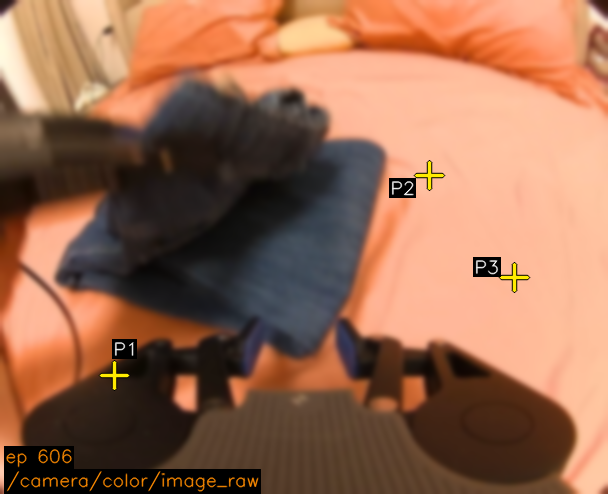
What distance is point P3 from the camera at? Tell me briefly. 20.4 centimetres.
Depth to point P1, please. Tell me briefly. 6.4 centimetres from the camera.
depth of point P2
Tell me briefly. Depth: 28.4 centimetres.
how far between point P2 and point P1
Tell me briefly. Roughly 32.0 centimetres.
